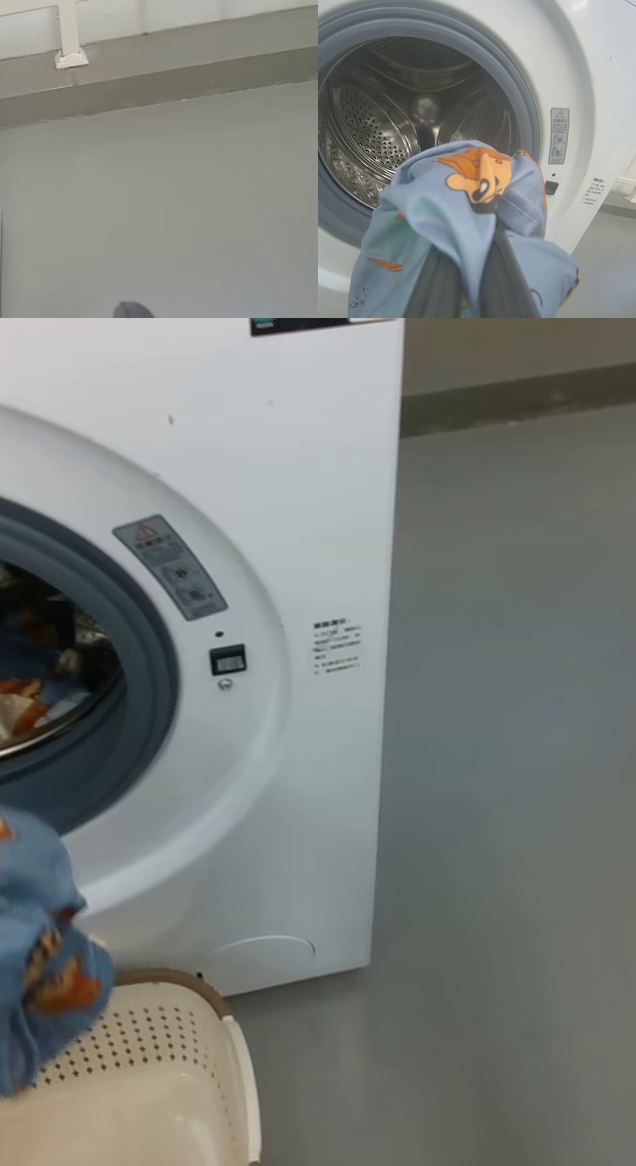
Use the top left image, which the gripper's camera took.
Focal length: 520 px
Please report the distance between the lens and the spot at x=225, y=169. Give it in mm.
915 mm.
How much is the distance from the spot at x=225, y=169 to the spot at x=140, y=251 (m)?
0.236 m.
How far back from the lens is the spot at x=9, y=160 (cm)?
99.7 cm.
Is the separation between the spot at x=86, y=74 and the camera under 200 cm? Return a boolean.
True
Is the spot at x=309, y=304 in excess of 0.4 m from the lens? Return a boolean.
True
